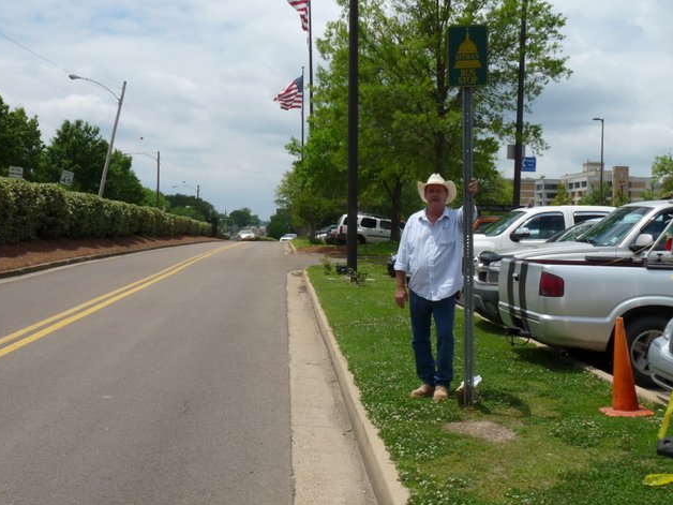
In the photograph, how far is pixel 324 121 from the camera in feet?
101

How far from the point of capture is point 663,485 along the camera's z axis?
14.0ft

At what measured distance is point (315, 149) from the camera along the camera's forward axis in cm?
3590

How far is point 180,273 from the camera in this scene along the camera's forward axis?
2042 centimetres

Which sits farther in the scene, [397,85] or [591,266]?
[397,85]

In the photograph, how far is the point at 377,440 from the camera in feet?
17.3

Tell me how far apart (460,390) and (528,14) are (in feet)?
71.9

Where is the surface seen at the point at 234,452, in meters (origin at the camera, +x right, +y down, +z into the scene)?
(-0.75, 1.48, 5.48)

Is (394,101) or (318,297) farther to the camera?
(394,101)

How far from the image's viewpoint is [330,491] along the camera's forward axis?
4829 millimetres

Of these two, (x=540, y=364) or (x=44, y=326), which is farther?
(x=44, y=326)

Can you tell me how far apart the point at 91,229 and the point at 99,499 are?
27.4m

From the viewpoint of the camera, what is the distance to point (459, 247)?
6380mm

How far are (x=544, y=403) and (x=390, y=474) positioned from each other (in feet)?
7.34

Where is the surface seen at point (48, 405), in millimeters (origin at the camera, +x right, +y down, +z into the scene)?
(-2558, 1363, 6596)

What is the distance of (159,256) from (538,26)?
1612 centimetres

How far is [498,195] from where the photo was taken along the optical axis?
60050 millimetres

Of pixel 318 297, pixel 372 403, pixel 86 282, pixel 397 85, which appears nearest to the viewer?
pixel 372 403

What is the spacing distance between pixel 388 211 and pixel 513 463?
5523 cm

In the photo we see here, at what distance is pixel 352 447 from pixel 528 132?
22672 millimetres

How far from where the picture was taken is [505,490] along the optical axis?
169 inches

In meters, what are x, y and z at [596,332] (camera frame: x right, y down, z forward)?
(2.56, 0.79, 7.37)

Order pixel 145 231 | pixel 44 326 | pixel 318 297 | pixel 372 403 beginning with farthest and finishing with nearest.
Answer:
pixel 145 231
pixel 318 297
pixel 44 326
pixel 372 403
